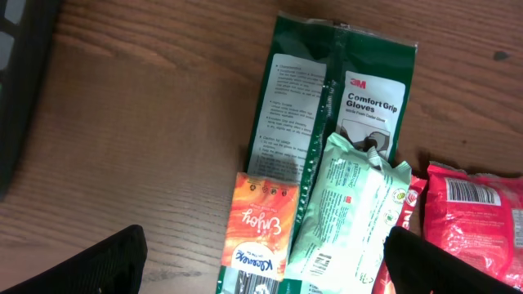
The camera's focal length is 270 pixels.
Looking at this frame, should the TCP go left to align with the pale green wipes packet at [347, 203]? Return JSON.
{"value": false}

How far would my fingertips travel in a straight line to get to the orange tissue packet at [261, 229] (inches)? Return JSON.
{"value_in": 4.3}

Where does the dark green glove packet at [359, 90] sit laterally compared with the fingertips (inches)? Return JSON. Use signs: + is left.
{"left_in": -3.5}

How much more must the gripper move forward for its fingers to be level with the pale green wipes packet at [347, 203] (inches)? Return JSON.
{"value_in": 4.0}

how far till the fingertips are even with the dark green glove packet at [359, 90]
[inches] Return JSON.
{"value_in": 6.8}

